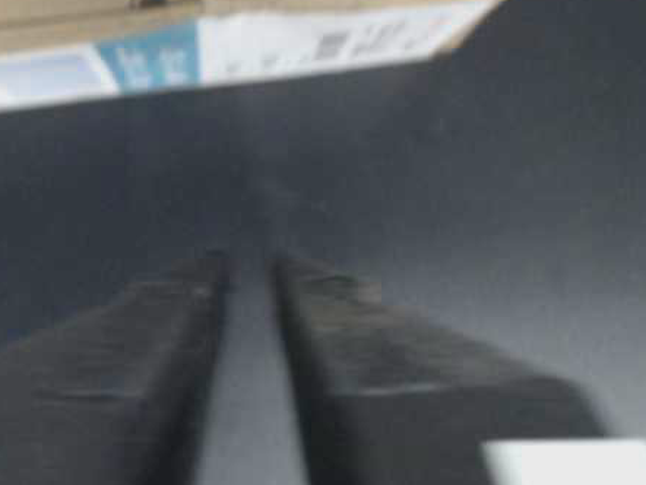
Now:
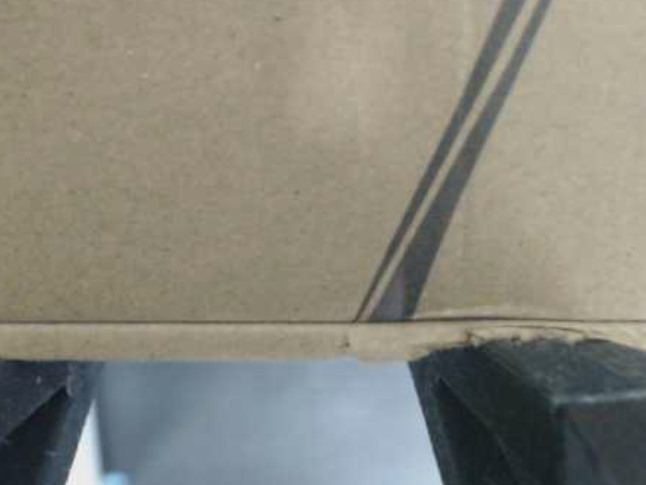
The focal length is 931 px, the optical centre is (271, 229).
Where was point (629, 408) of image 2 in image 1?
on the gripper
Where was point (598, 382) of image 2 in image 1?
on the gripper
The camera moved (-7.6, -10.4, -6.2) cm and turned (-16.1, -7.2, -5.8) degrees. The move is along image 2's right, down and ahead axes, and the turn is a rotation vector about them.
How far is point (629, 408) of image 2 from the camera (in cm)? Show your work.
Same point in image 1: it moves with the camera, so can't triangulate
Depth by eye ≈ 8.6 cm
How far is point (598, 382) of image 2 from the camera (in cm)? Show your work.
Same point in image 1: it moves with the camera, so can't triangulate
Depth by eye ≈ 9.1 cm
